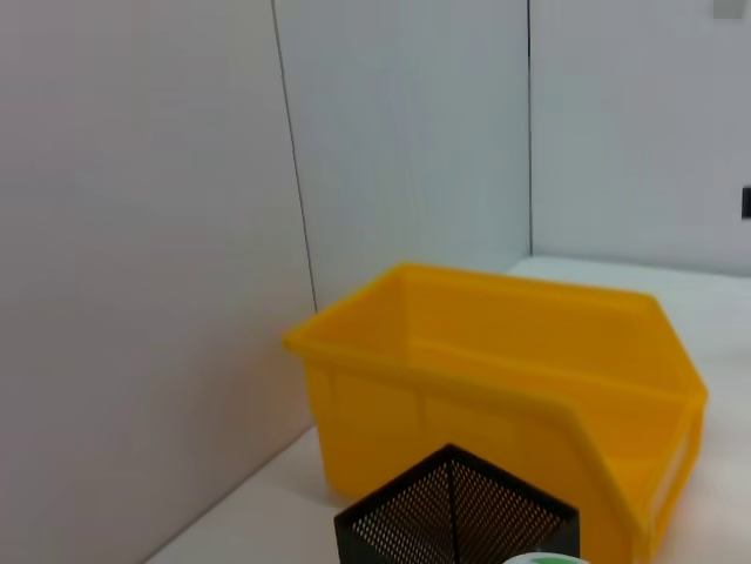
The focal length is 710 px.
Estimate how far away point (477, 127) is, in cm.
72.6
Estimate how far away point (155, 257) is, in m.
0.421
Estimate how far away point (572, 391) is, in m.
0.482
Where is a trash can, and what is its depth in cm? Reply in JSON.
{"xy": [505, 401], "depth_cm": 36.2}
